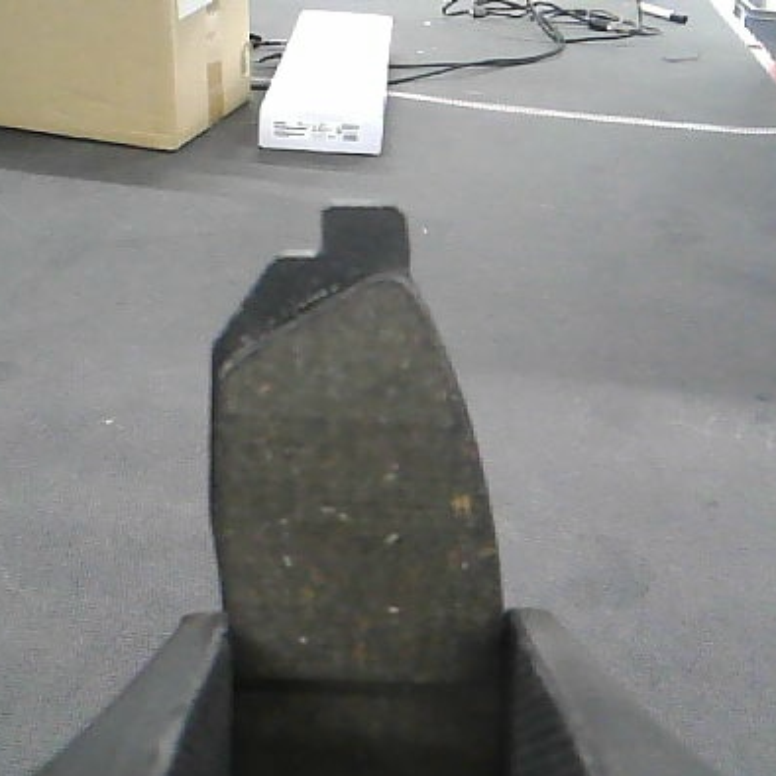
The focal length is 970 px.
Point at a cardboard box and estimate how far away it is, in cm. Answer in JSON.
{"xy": [146, 73], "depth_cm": 101.6}
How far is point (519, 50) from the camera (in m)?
1.570
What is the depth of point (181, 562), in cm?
49.8
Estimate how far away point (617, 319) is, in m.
0.775
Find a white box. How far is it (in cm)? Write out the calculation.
Position in the image: (331, 83)
Edge pixels: (274, 77), (386, 86)
Size in the image = √((386 - 274)² + (86 - 77)²) = 112 px
Physical size ≈ 13.4 cm
Distance = focal length · physical size / size in the image = 970 · 13.4 / 112 = 116.1 cm
